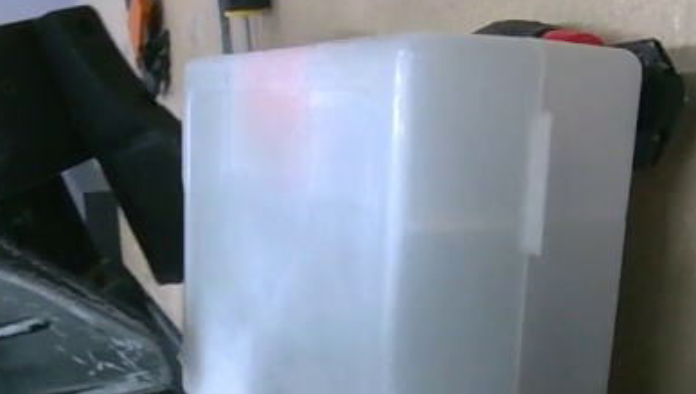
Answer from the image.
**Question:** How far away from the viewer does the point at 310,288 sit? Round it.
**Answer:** Somewhere near 13 cm.

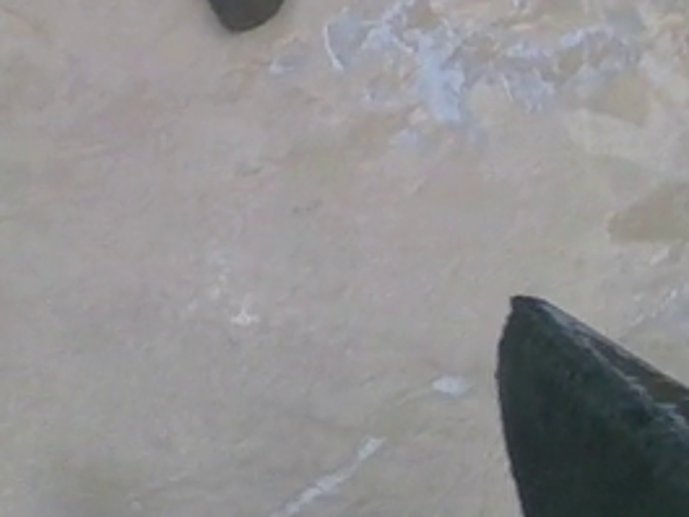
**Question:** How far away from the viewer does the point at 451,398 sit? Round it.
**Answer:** Somewhere near 21 cm.

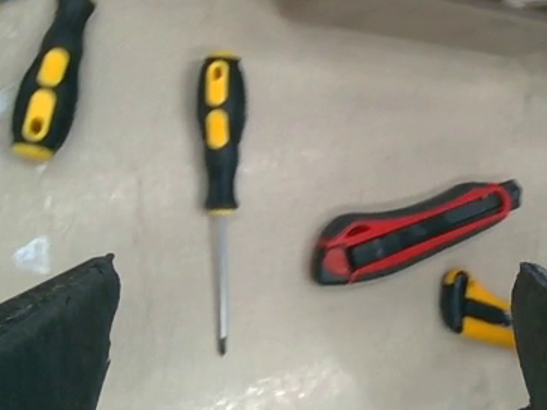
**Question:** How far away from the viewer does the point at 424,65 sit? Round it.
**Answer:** Somewhere near 41 cm.

